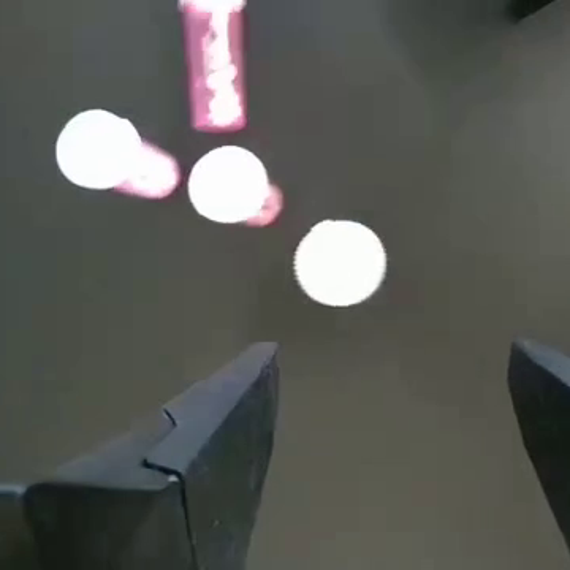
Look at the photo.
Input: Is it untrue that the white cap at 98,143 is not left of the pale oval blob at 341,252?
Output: yes
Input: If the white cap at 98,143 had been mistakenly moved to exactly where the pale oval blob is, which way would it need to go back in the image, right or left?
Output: left
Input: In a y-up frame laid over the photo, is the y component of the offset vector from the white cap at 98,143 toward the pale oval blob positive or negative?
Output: negative
